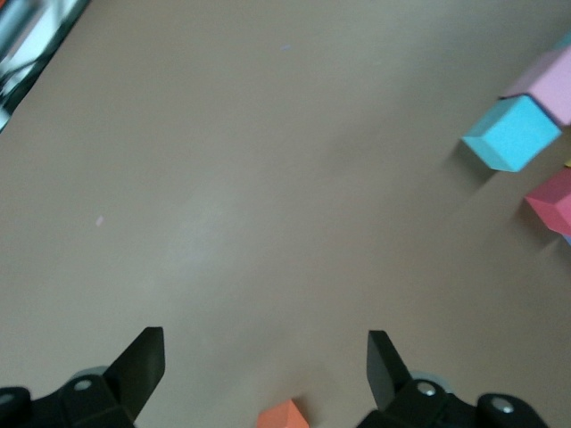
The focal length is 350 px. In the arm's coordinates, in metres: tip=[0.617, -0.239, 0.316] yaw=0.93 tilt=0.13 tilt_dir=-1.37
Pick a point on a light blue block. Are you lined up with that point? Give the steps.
Light blue block: at (514, 131)
Where the gripper would land: (301, 219)
Gap right in the image ~ 0.239 m
Gap up in the image ~ 0.110 m
Image right, in the arm's axes = (cos(yaw), sin(yaw)) = (cos(0.93), sin(0.93)) = (0.598, 0.802)
Image up, in the arm's axes = (-sin(yaw), cos(yaw)) = (-0.802, 0.598)
Move = gap right * image right + gap up * image up = 0.239 * (0.598, 0.802) + 0.110 * (-0.802, 0.598) = (0.055, 0.257) m
Target = tip + move = (0.617, -0.239) + (0.055, 0.257) = (0.672, 0.018) m
Distance to move = sqrt(0.055**2 + 0.257**2) = 0.263 m
Lined up (within 0.02 m)? 0.263 >= 0.02, so no
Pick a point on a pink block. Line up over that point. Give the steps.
Pink block: at (546, 80)
Where the gripper would land: (301, 219)
Gap right in the image ~ 0.267 m
Gap up in the image ~ 0.162 m
Image right, in the arm's axes = (cos(yaw), sin(yaw)) = (cos(0.93), sin(0.93)) = (0.598, 0.802)
Image up, in the arm's axes = (-sin(yaw), cos(yaw)) = (-0.802, 0.598)
Move = gap right * image right + gap up * image up = 0.267 * (0.598, 0.802) + 0.162 * (-0.802, 0.598) = (0.030, 0.311) m
Target = tip + move = (0.617, -0.239) + (0.030, 0.311) = (0.647, 0.072) m
Distance to move = sqrt(0.030**2 + 0.311**2) = 0.312 m
Lined up already (within 0.02 m)? 0.312 >= 0.02, so no
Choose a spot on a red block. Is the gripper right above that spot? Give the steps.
Red block: at (284, 415)
Where the gripper would land: (301, 219)
Gap right in the image ~ -0.030 m
Gap up in the image ~ -0.299 m
Image right, in the arm's axes = (cos(yaw), sin(yaw)) = (cos(0.93), sin(0.93)) = (0.598, 0.802)
Image up, in the arm's axes = (-sin(yaw), cos(yaw)) = (-0.802, 0.598)
Move = gap right * image right + gap up * image up = -0.030 * (0.598, 0.802) + (-0.299) * (-0.802, 0.598) = (0.222, -0.203) m
Target = tip + move = (0.617, -0.239) + (0.222, -0.203) = (0.839, -0.442) m
Distance to move = sqrt(0.222**2 + (-0.203)**2) = 0.301 m
Lined up (within 0.02 m)? 0.301 >= 0.02, so no
